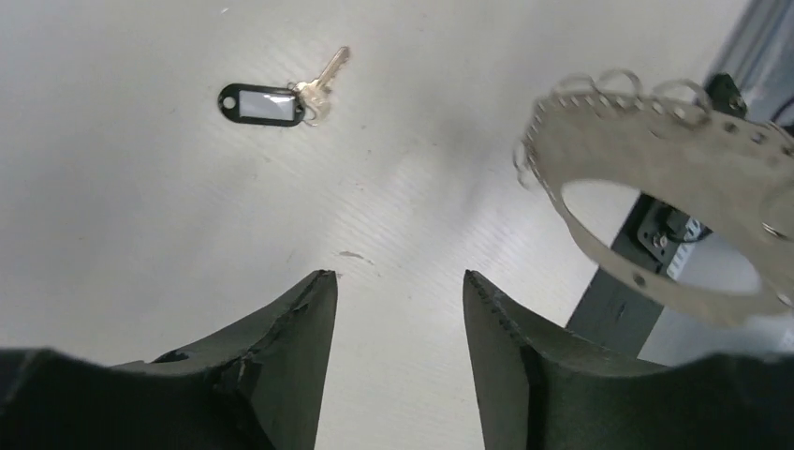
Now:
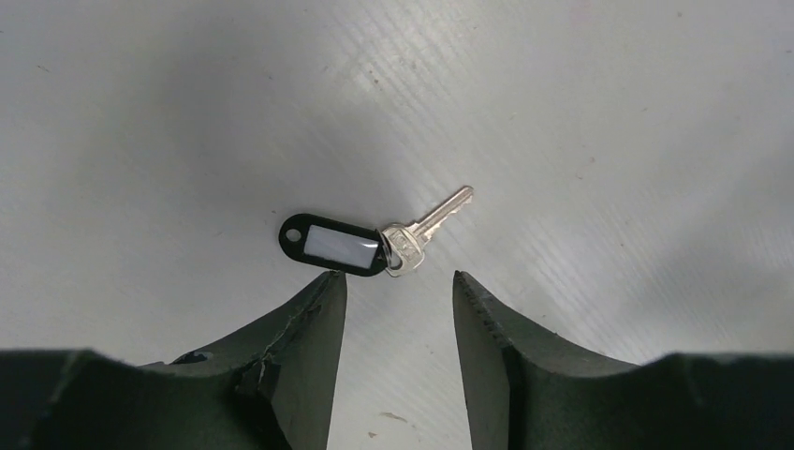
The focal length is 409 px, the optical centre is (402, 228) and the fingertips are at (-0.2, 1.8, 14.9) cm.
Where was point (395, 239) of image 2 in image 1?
[305, 95]
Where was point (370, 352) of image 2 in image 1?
[314, 202]
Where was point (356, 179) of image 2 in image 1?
[263, 52]
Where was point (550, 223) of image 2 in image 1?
[419, 59]
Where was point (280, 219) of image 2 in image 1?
[216, 92]
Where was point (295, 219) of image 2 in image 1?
[227, 89]
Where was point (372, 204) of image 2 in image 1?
[280, 69]
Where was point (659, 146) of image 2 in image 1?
out of view
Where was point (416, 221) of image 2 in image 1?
[315, 78]
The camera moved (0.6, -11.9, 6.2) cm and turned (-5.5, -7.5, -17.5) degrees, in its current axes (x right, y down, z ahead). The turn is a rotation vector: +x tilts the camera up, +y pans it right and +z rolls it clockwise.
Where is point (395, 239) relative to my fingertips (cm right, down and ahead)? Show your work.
Same point in image 1: (305, 95)
Lens distortion: small
Without the rotation = (305, 95) rotated by (5.5, 7.5, 17.5) degrees = (408, 37)
Parallax in y = 37 − 239 = -202 px
Pixels from centre = 37 − 228 = -191 px
Depth = (focal length × move down − pixels from centre × move ahead) ÷ parallax = (409 × (-11.9) − (-191) × 6.2) ÷ (-202) = (-4867.1 − (-1184.2)) ÷ (-202) = -3682.9 ÷ (-202) = 18.2 cm
Right of the camera = (x − centre x) × depth ÷ focal length = (395 − 402) × 18.2 ÷ 409 = -0.3 cm
Down from the camera = (y − centre y) × depth ÷ focal length = (239 − 228) × 18.2 ÷ 409 = 0.5 cm
Offset = (right, down, depth) − fingertips = (-0.3, 0.5, 18.2) − (-0.2, 1.8, 14.9) = (-0.1, -1.3, 3.3) cm
Between the fingers? no
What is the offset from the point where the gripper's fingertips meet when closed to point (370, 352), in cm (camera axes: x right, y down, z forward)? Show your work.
Same point in image 1: (314, 202)
Lens distortion: small
Without the rotation = (314, 202) rotated by (5.5, 7.5, 17.5) degrees = (385, 146)
Parallax in y = 146 − 352 = -206 px
Pixels from centre = 146 − 228 = -82 px
Depth = (focal length × move down − pixels from centre × move ahead) ÷ parallax = (409 × (-11.9) − (-82) × 6.2) ÷ (-206) = (-4867.1 − (-508.4)) ÷ (-206) = -4358.7 ÷ (-206) = 21.2 cm
Right of the camera = (x − centre x) × depth ÷ focal length = (370 − 402) × 21.2 ÷ 409 = -1.7 cm
Down from the camera = (y − centre y) × depth ÷ focal length = (352 − 228) × 21.2 ÷ 409 = 6.4 cm
Offset = (right, down, depth) − fingertips = (-1.7, 6.4, 21.2) − (-0.2, 1.8, 14.9) = (-1.5, 4.6, 6.3) cm
Between the fingers? no
